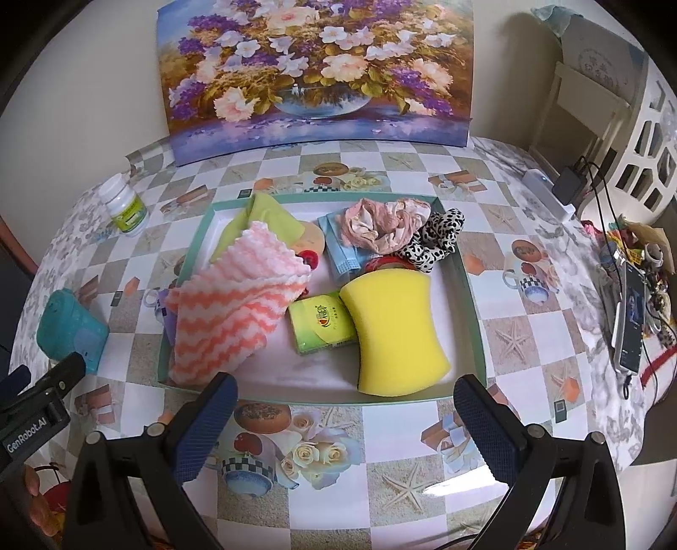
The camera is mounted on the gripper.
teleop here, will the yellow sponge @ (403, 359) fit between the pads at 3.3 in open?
Yes.
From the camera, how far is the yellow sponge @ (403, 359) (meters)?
About 0.184 m.
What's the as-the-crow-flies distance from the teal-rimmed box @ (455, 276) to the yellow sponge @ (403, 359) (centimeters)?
Around 12.4 cm, point to point.
